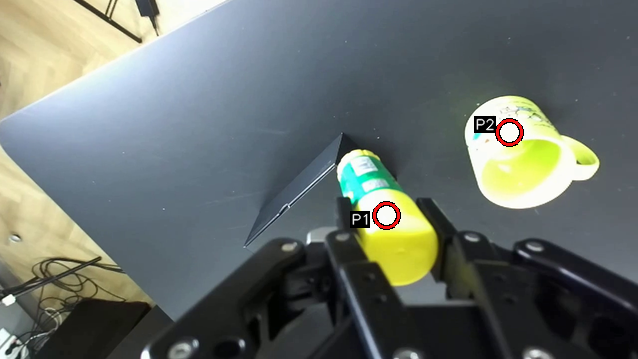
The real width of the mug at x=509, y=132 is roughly 12.4 cm.
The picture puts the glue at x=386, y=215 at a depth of 14.4 cm.
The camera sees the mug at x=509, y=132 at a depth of 35.0 cm.
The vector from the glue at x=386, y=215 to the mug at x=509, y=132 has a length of 26.4 cm.
